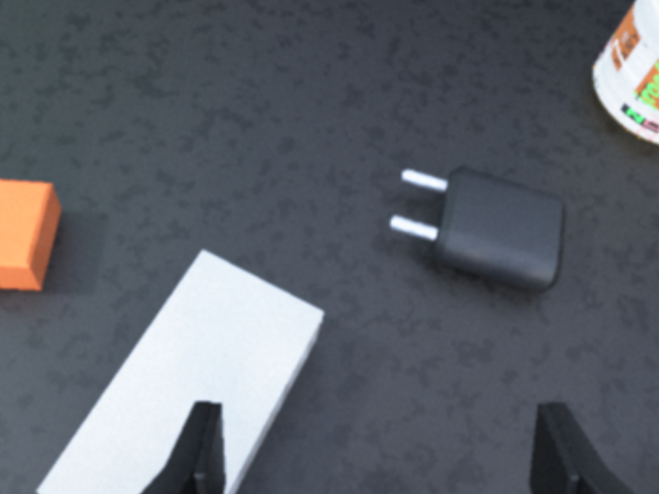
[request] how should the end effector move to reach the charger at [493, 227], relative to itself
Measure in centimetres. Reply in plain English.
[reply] Head 4.0 centimeters right, 1.9 centimeters up and 7.6 centimeters forward.
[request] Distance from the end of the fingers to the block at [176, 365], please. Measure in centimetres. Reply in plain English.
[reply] I estimate 5.6 centimeters.
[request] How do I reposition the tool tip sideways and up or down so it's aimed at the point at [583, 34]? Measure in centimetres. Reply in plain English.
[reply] Move the gripper 9.5 centimeters right and 6.6 centimeters up.
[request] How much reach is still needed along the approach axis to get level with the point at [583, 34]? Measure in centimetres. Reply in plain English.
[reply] About 17.5 centimeters.
